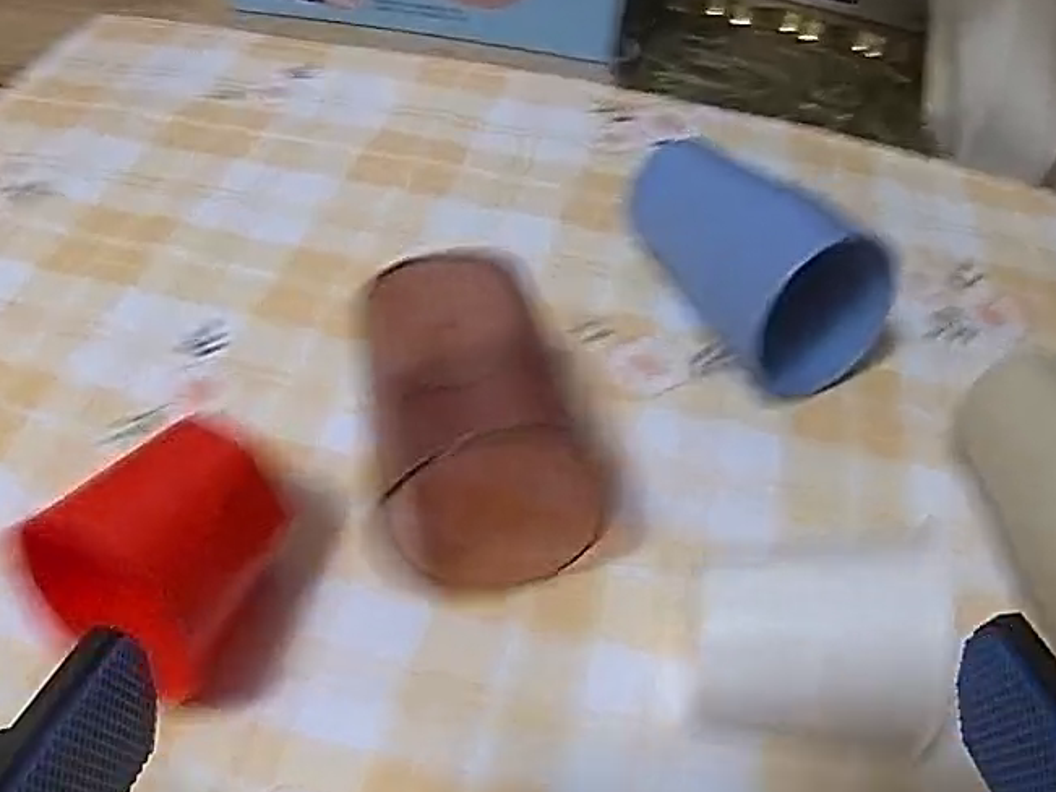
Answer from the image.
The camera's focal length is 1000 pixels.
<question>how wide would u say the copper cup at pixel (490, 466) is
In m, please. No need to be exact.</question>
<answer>Around 0.06 m, I'd say.</answer>
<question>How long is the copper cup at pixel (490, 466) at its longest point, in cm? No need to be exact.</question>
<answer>It comes to about 11 cm.</answer>
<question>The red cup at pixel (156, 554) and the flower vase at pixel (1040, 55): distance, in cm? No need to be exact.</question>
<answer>Straight line: 49 cm.</answer>
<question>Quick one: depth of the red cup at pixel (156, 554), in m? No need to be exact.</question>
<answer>I'd say 0.23 m.</answer>
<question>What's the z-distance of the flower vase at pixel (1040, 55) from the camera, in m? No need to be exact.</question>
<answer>I'd say 0.49 m.</answer>
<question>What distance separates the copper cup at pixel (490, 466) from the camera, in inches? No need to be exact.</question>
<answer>Maybe 10 in.</answer>
